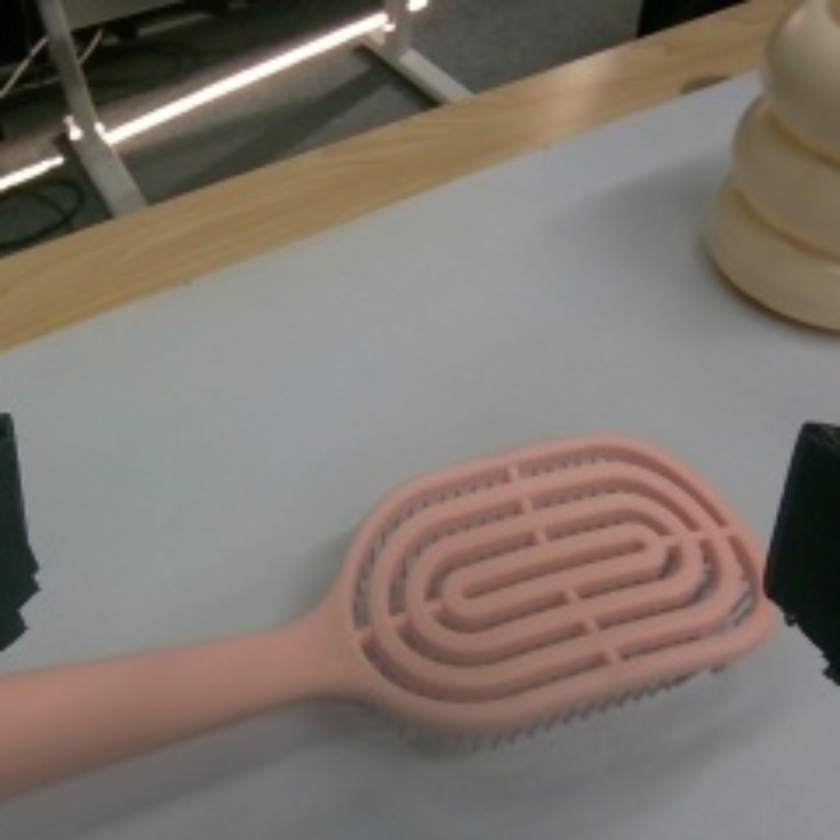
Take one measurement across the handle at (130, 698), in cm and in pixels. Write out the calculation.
Physical size ~ 2.3 cm
Edge pixels: (120, 658), (144, 749)
Size in the image = sqrt((144 - 120)**2 + (749 - 658)**2) = 94 px
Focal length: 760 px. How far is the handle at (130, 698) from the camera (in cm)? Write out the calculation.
Depth = focal length * physical size / size in the image = 760 * 2.3 / 94 = 18.6 cm
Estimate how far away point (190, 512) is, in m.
0.25
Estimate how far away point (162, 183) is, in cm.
149.8
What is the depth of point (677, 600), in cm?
19.1
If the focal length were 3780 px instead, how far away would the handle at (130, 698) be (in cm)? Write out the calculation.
Depth = focal length * physical size / size in the image = 3780 * 2.3 / 94 = 92.5 cm
